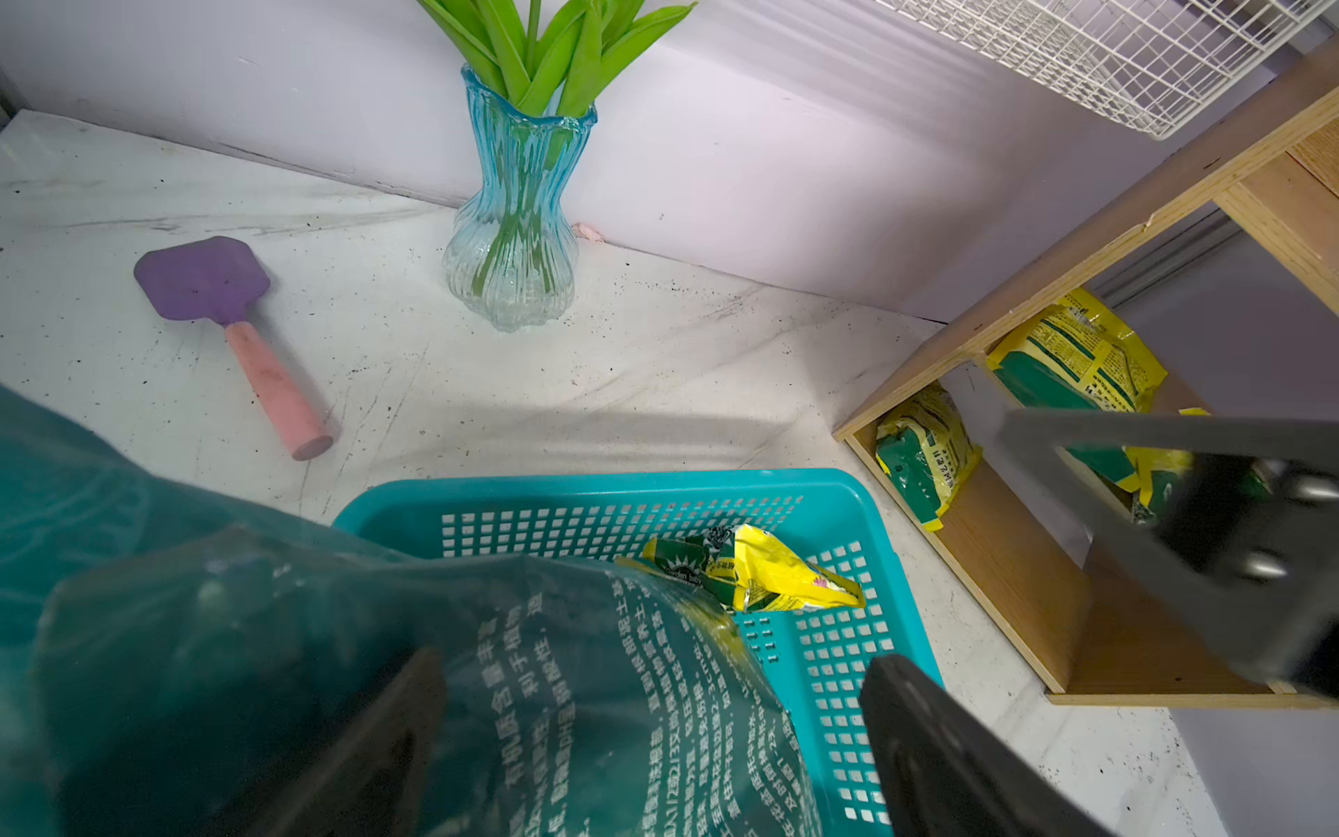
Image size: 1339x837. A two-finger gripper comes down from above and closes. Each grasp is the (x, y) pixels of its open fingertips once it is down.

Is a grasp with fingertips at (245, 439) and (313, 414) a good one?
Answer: No

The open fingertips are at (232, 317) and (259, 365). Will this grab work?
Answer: No

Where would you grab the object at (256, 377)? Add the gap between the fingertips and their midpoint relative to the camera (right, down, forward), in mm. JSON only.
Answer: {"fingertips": [[216, 355], [284, 339]], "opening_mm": 41, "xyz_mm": [-303, -45, 347]}

